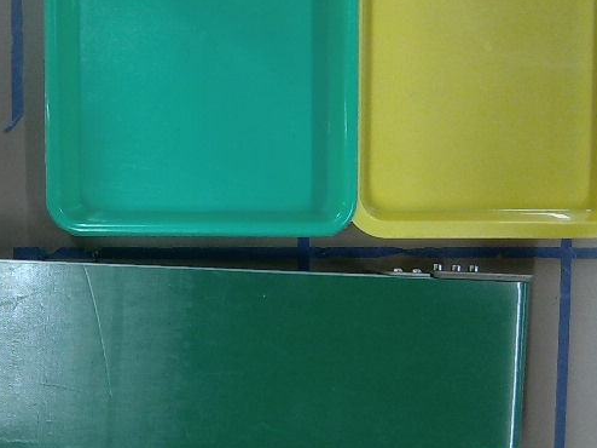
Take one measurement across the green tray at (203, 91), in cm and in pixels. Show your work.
Actual span ≈ 24.8 cm
Edge pixels: (46, 105), (357, 105)
Span in pixels = 357 − 46 = 311 px
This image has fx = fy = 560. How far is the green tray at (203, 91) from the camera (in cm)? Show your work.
Depth = focal length × actual span / span in pixels = 560 × 24.8 / 311 = 44.7 cm
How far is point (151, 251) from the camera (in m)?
0.48
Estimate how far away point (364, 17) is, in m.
0.47
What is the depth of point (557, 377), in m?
0.50
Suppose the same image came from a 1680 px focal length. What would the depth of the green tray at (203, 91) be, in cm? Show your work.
Depth = focal length × actual span / span in pixels = 1680 × 24.8 / 311 = 134.0 cm
